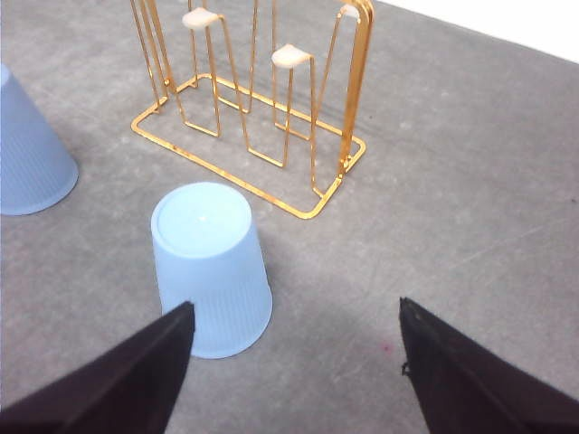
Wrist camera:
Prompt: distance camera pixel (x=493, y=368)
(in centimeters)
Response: ~8.4 centimeters

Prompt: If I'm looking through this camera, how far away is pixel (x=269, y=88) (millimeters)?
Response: ~503 millimeters

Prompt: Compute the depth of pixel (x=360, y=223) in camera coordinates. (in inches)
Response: ~14.9 inches

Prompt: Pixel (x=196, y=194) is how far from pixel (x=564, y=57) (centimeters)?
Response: ~60.5 centimeters

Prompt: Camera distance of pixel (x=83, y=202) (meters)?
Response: ~0.376 meters

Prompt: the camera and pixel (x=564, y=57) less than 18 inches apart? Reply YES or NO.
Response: NO

